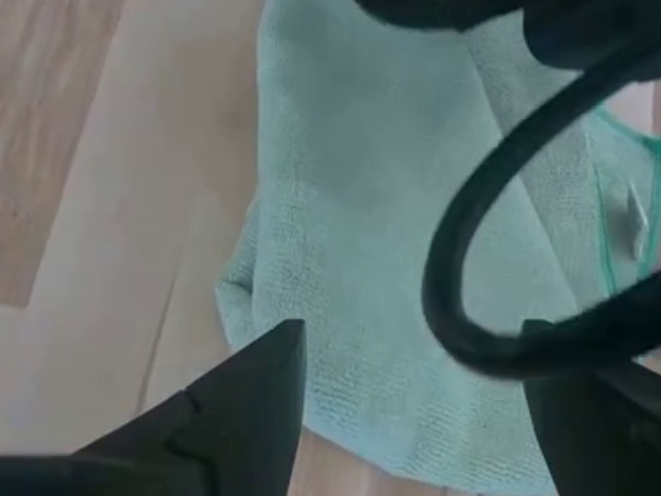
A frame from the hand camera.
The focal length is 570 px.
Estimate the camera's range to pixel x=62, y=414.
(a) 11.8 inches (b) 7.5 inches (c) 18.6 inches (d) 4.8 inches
(b) 7.5 inches
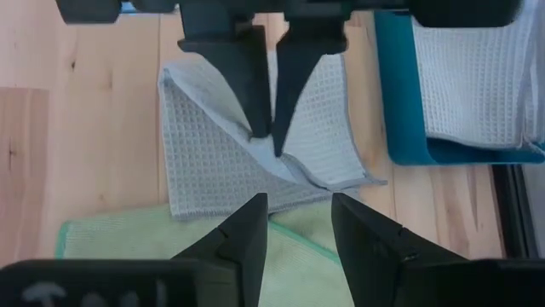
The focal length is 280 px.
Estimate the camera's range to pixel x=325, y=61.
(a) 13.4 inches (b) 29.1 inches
(a) 13.4 inches
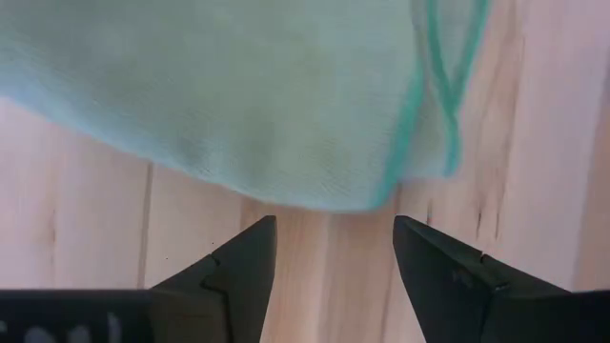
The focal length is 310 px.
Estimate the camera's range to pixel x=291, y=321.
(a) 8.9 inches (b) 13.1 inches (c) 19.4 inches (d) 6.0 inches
(d) 6.0 inches
